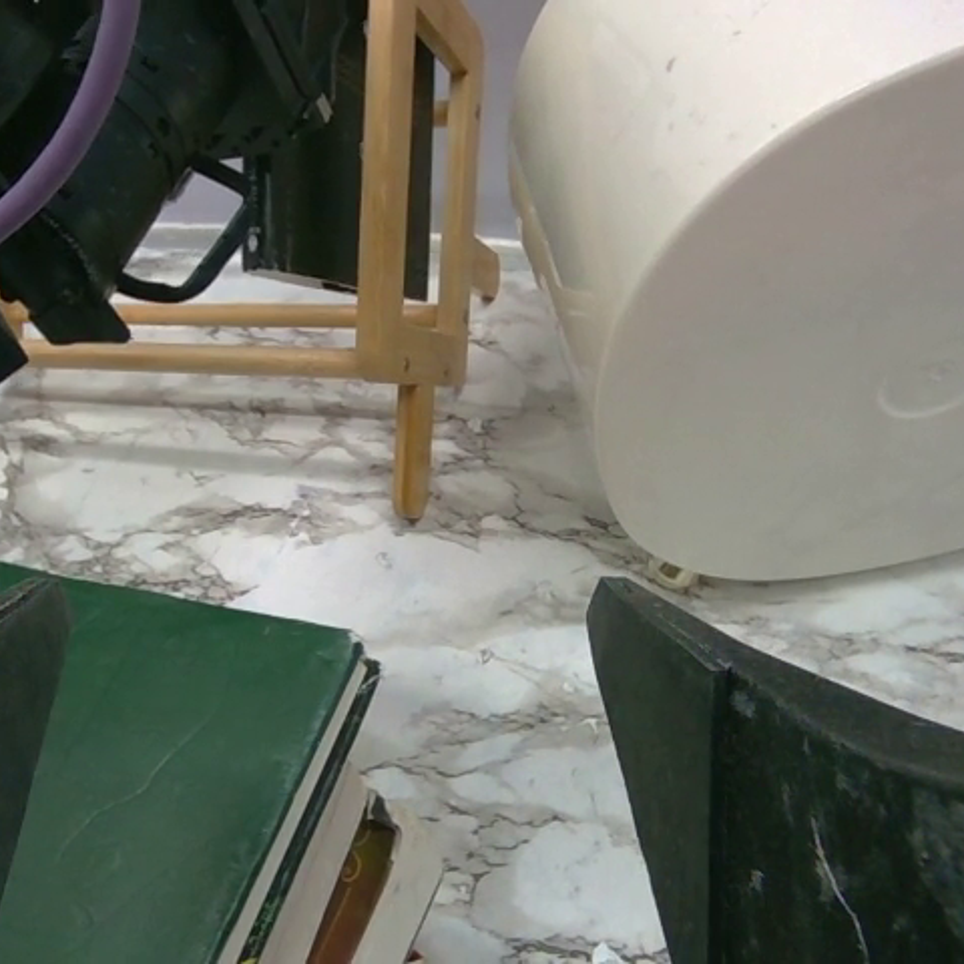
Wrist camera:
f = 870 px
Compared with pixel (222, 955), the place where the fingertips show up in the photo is higher.
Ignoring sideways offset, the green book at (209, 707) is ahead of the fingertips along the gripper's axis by 0.006 meters.
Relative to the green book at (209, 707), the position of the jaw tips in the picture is higher.
